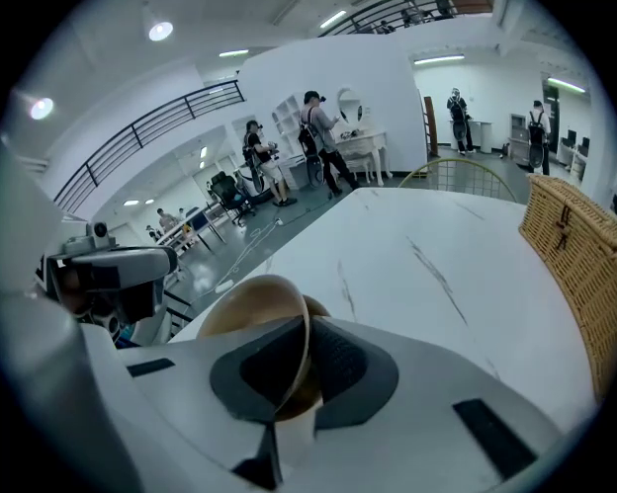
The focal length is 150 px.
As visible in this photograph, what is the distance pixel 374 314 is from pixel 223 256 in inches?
97.66

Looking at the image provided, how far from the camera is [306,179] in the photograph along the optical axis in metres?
3.267

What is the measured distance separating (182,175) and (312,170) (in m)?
4.722

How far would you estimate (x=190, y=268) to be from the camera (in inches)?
93.00

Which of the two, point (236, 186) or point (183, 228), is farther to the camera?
point (236, 186)

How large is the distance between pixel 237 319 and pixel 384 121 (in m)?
2.710

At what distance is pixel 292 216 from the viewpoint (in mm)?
2339

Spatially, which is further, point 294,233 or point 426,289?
point 294,233

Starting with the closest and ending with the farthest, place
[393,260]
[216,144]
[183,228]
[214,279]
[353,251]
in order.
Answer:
[393,260] < [353,251] < [214,279] < [183,228] < [216,144]

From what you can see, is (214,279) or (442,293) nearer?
(442,293)

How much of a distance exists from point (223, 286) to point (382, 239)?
182.1 centimetres

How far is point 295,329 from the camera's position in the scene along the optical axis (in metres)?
0.091

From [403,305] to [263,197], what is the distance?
3.796 m

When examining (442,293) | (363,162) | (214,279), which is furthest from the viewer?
(363,162)

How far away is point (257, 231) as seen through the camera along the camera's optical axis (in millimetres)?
2394

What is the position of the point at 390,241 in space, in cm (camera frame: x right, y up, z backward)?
(14.0, 0.8, -23.6)

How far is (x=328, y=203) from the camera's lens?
7.338 ft

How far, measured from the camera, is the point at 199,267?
7.341 ft

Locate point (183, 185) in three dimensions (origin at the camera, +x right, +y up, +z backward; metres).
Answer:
(-4.145, 2.012, -3.881)

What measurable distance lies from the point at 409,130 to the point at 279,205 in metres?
2.575

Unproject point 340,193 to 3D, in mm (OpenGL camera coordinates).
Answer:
(521, 868, -2309)

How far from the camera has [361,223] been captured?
1.009 ft

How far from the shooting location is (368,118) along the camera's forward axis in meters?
1.748
